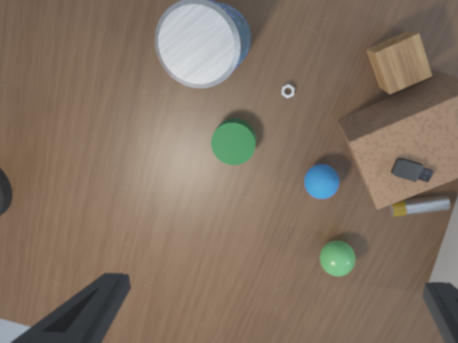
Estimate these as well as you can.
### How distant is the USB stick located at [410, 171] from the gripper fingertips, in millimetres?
My estimate: 293mm.

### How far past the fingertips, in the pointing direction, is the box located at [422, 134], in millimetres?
Roughly 265mm.

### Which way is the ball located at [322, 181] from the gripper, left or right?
For the ball located at [322, 181], it's right.

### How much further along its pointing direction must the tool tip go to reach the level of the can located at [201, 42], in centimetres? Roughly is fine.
About 23cm, forward only.

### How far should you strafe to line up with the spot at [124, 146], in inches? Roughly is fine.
Approximately 7in to the left.

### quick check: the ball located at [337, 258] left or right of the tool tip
That's right.

